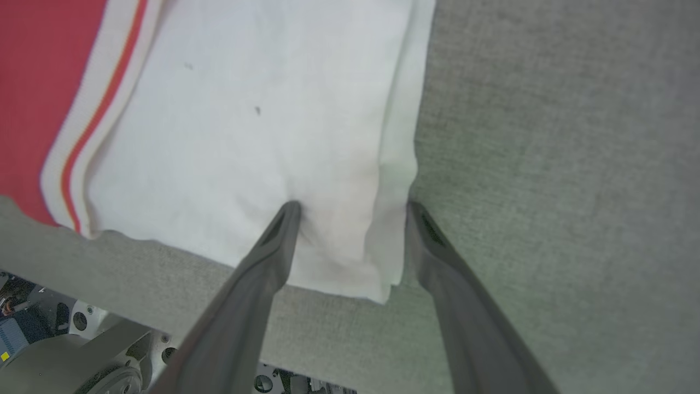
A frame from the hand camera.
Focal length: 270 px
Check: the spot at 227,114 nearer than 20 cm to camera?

Yes

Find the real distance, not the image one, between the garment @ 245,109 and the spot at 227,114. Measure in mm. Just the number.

9

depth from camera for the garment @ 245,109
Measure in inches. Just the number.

4.3

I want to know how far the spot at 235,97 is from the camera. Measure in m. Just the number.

0.110

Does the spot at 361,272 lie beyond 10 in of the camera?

No

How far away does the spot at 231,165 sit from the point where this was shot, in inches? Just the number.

4.6

